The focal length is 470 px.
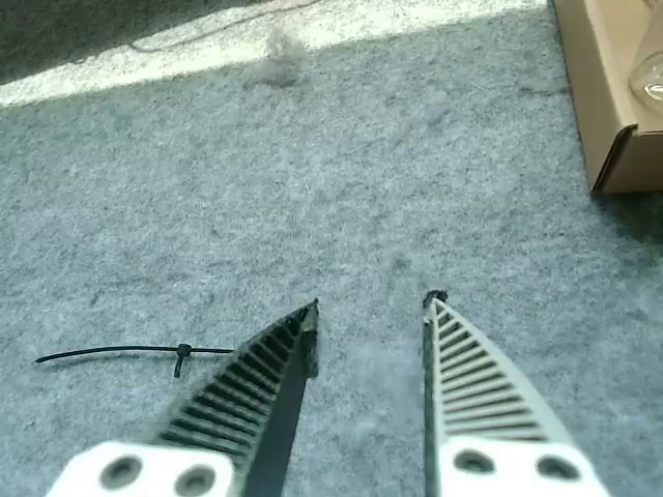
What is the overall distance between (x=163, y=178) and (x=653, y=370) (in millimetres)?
236

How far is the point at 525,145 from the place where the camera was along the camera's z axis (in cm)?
20.9

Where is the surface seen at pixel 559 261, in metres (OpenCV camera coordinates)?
(0.089, 0.005, 0.184)

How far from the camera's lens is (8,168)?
291mm

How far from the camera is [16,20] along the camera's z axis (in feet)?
1.208

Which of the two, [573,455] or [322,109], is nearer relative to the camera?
[573,455]

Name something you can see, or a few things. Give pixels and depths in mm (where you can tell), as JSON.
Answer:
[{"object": "thin black cable tie", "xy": [183, 350]}, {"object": "box", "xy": [611, 115], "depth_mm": 164}]

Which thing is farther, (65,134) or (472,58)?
(65,134)

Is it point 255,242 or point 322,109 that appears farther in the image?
point 322,109

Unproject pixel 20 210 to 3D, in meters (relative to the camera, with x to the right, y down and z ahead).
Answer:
(-0.180, -0.022, 0.272)

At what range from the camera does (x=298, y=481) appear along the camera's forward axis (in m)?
0.172

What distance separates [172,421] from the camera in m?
0.087

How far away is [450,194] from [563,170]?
47 mm

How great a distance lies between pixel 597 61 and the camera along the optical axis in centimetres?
17.5

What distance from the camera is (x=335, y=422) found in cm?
17.7

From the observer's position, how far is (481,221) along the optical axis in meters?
0.199

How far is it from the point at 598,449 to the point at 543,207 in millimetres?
93
